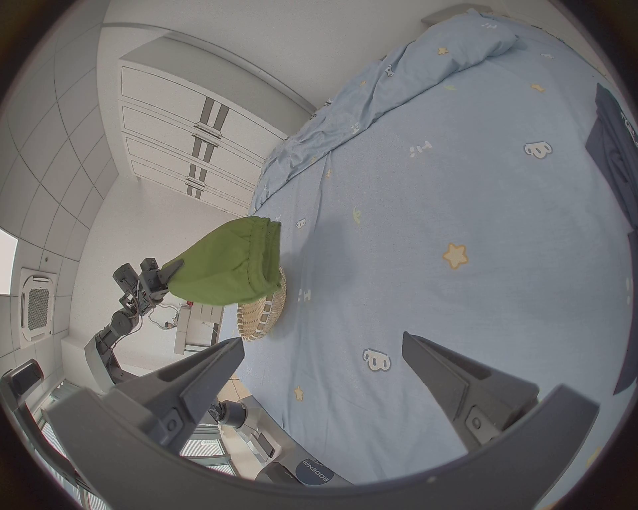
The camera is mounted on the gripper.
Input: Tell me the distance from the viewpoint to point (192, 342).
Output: About 251.7 cm
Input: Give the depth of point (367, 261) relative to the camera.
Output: About 32.3 cm
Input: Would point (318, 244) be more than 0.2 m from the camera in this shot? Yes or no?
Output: Yes
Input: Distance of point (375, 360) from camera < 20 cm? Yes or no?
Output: No
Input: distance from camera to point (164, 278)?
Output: About 28.5 cm
